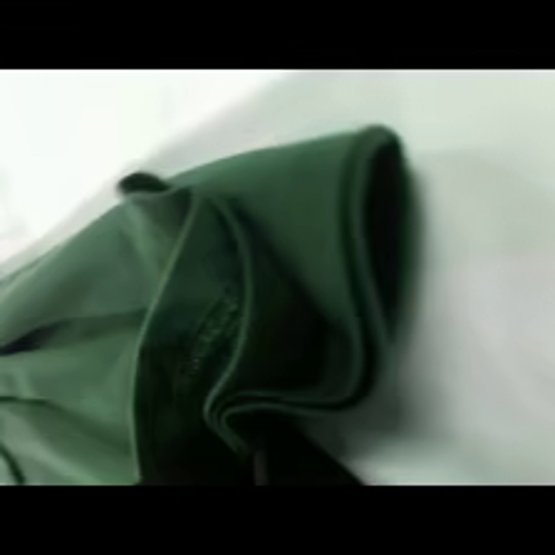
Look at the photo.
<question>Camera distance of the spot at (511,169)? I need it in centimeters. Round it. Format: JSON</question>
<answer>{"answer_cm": 11}</answer>
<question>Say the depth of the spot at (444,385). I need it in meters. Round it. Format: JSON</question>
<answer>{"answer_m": 0.14}</answer>
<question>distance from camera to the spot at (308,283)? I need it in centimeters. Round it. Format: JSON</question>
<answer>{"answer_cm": 16}</answer>
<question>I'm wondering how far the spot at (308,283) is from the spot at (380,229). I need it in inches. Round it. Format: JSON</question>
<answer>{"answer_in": 1}</answer>
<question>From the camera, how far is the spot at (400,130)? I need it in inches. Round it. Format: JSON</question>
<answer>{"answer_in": 5}</answer>
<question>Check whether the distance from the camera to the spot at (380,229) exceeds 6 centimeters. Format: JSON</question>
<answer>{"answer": true}</answer>
